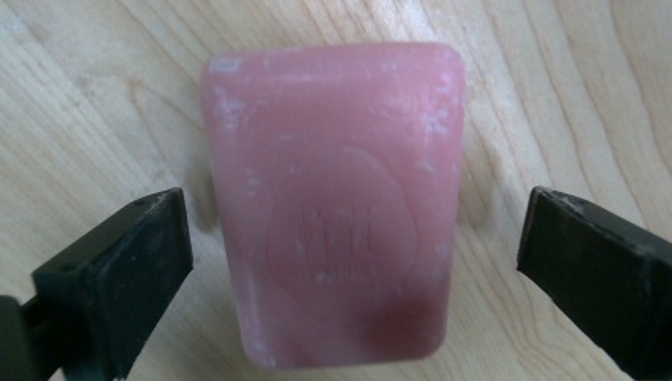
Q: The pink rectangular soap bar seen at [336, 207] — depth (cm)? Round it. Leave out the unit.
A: 7
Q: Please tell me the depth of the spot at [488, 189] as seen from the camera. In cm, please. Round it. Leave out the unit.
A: 10
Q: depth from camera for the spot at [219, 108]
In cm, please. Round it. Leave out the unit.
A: 6
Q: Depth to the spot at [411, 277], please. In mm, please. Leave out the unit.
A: 75
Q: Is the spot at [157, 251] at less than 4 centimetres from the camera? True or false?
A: false
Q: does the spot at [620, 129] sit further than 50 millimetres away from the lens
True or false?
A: true
